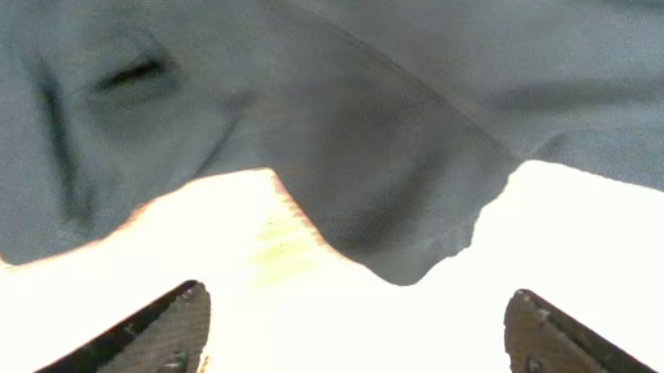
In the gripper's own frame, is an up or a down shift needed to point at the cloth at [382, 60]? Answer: up
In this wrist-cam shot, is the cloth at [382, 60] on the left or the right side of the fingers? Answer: right
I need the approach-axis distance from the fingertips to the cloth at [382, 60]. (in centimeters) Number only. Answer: 12.0
